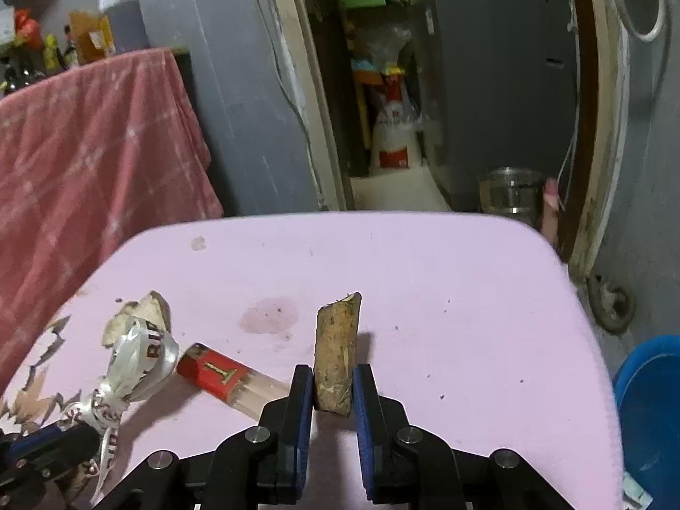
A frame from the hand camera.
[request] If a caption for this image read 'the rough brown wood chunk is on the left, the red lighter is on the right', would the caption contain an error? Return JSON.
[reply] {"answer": "yes"}
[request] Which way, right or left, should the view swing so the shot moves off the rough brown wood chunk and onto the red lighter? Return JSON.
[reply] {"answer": "left"}
